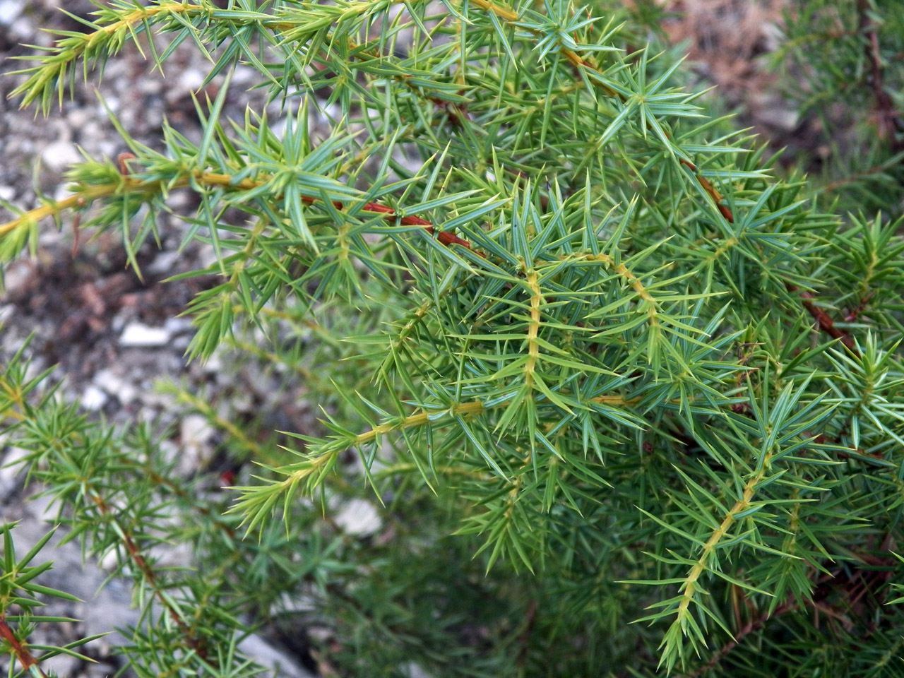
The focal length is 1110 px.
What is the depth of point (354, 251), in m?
0.234
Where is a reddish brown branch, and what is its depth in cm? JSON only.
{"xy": [152, 581], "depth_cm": 30.5}
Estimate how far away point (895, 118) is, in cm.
39.9
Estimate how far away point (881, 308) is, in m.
0.283
